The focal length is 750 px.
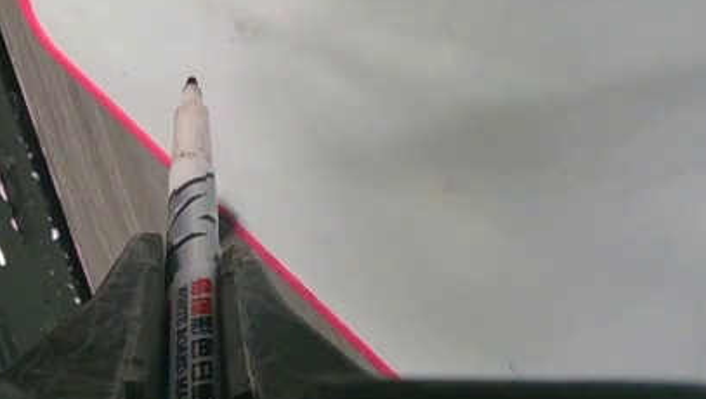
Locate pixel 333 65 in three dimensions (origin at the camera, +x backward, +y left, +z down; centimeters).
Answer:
(-20.4, 0.6, -3.6)

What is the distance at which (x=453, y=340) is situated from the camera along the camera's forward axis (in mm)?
255

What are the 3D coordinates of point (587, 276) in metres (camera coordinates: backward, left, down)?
(-0.205, -0.058, 0.019)

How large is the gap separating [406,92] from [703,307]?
0.277 ft

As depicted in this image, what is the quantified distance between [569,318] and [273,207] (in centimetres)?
10.1

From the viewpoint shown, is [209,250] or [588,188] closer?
[209,250]

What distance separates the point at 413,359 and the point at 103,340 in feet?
0.64

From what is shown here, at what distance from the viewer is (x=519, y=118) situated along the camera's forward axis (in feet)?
0.60

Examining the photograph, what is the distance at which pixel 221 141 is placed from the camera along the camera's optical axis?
0.26 m

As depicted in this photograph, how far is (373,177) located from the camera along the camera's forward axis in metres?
0.23

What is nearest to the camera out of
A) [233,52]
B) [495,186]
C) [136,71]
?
[495,186]

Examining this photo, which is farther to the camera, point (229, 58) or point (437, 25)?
point (229, 58)

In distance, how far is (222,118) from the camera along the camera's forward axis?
246 mm

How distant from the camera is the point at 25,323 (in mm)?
322

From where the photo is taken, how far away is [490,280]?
0.23 meters

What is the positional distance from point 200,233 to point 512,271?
10.9cm

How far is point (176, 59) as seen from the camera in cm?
23.9

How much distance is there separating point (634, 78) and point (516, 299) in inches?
3.23

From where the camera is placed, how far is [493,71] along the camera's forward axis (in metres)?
0.18

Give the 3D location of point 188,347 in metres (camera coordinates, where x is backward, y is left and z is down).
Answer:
(-0.114, 0.026, 0.023)

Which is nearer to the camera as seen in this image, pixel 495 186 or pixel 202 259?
pixel 202 259

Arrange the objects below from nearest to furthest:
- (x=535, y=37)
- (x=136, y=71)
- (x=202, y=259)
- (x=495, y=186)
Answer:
(x=202, y=259) < (x=535, y=37) < (x=495, y=186) < (x=136, y=71)

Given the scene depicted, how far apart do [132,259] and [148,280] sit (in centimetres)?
1.4
